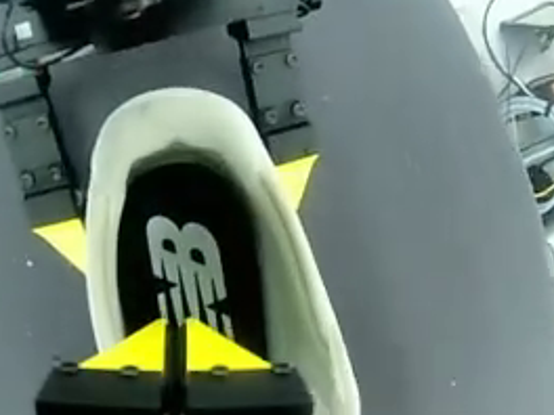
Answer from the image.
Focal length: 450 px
(1) How far off is the black insole at column 196, row 271 from whoever took this picture? Measure in centimetres.
Solution: 17.8
(2) In this image, which is closer: point column 368, row 265 or point column 238, row 22?
Solution: point column 238, row 22
(3) Point column 450, row 363 — depth? Measure in centimetres.
Solution: 24.5
(4) What depth would a depth sensor at the camera report for point column 376, row 195? Measure in centimetres.
Solution: 24.8
(5) what is distance of point column 513, row 105 to the camera
Measure in centimetres.
Solution: 91.3
